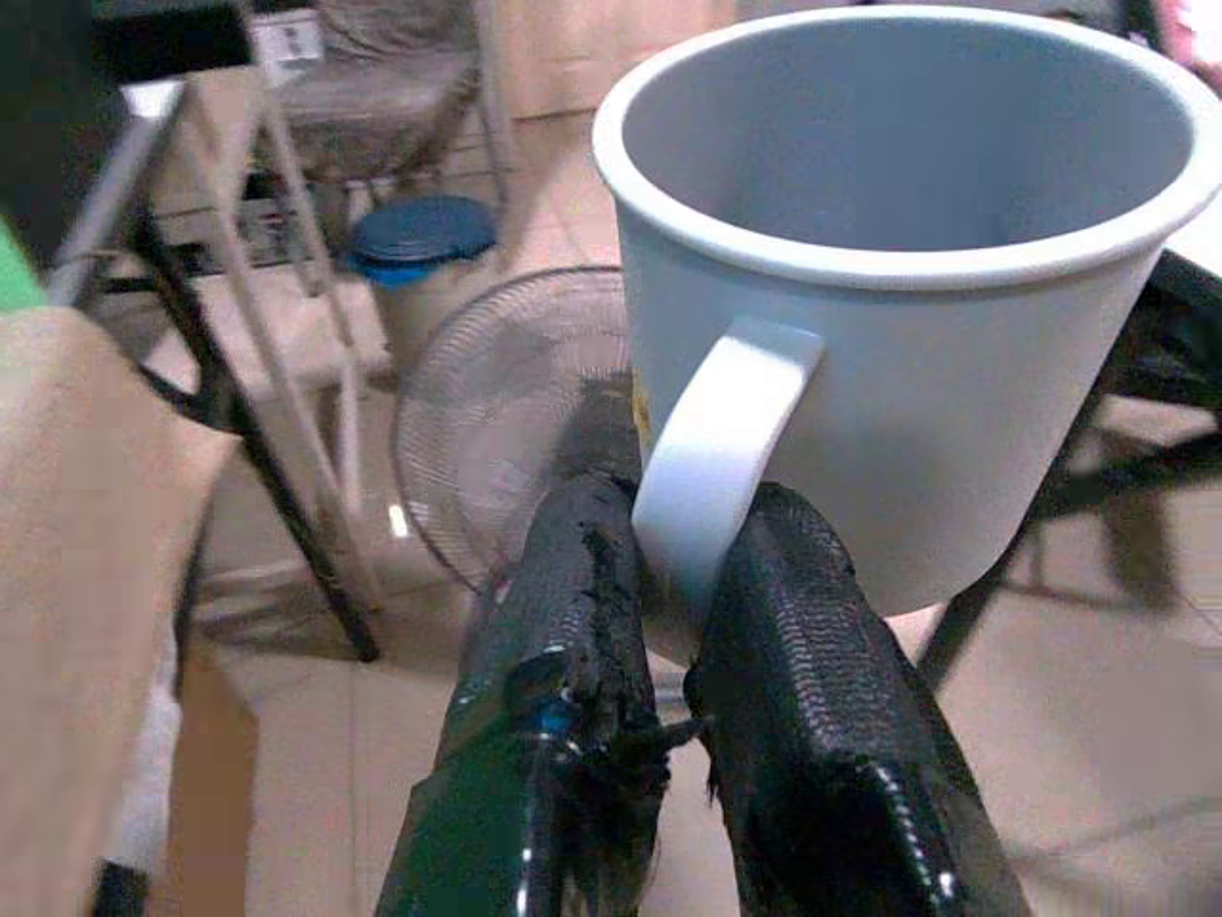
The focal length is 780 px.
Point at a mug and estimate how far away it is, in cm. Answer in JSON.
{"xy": [898, 218], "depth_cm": 14.3}
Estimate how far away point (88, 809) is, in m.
0.279
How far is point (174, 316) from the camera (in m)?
0.636
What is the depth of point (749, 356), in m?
0.084
